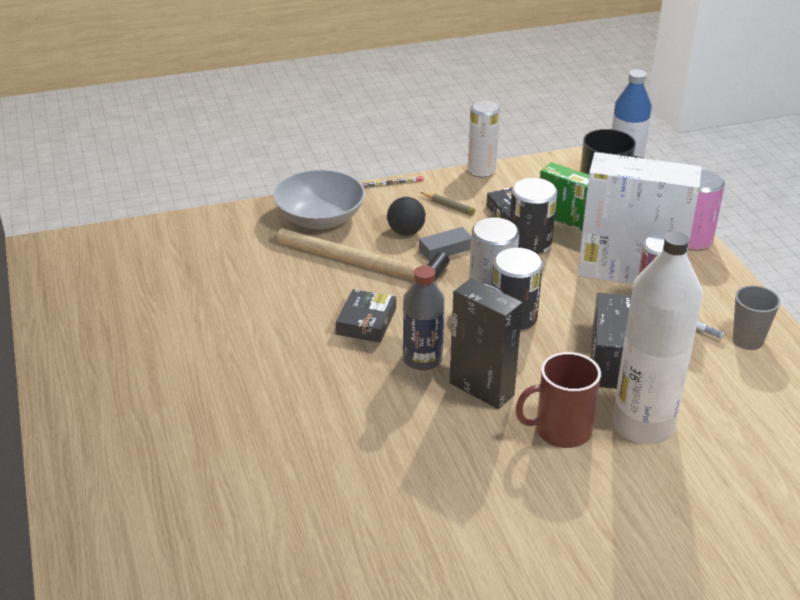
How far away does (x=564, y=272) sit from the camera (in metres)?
1.94

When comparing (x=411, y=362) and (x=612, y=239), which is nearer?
(x=411, y=362)

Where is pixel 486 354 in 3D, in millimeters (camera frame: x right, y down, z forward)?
(119, 75, 1632)

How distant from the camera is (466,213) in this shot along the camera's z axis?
6.796ft

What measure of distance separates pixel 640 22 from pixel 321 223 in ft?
10.57

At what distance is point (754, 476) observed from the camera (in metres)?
1.57

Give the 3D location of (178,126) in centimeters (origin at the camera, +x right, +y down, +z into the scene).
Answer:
(-77.2, -60.4, 412.0)

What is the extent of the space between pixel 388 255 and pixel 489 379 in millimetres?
397

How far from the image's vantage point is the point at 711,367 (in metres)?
1.75

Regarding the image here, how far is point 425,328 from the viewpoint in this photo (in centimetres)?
169.3

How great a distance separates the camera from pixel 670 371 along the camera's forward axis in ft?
5.06

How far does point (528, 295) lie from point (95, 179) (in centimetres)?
241.1

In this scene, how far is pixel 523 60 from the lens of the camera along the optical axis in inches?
179.09

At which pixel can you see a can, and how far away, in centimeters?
(483, 138), 211.9 centimeters

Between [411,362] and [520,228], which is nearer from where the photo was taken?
[411,362]

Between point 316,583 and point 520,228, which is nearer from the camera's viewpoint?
point 316,583

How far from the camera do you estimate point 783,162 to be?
3.95m

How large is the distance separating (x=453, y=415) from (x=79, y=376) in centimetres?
54.9
